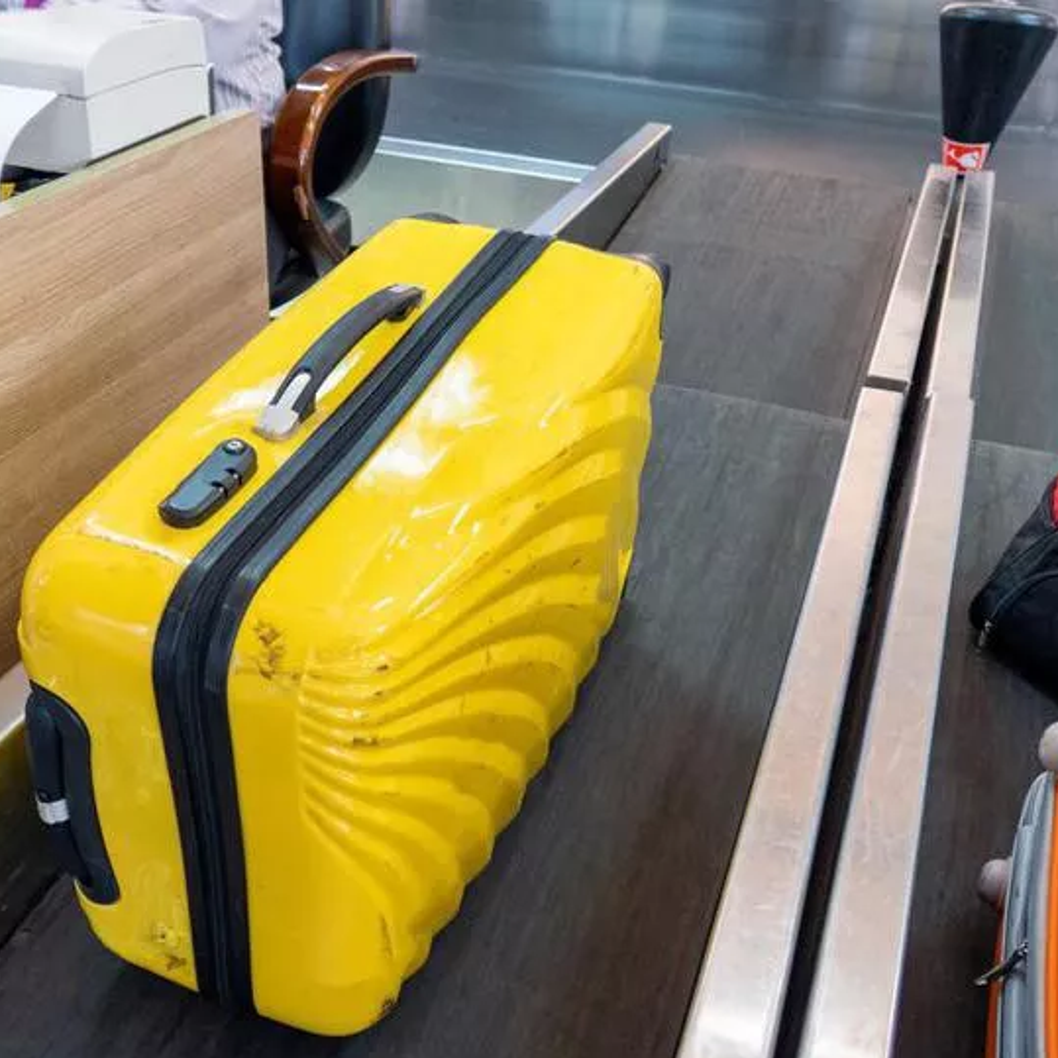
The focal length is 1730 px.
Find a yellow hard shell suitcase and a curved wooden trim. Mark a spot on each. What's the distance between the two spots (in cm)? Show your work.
Yellow hard shell suitcase: pixel (344, 617), depth ≈ 126.3 cm
Curved wooden trim: pixel (307, 134), depth ≈ 251.3 cm
Offset in the image plane ≈ 71.6 cm
Depth offset = 251.3 − 126.3 = 125.0 cm
Total distance = √(offset in the image plane² + depth offset²) = √(71.6² + 125.0²) = 144.1 cm
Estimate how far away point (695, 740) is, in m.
1.656
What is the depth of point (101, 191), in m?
1.599
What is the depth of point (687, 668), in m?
1.728
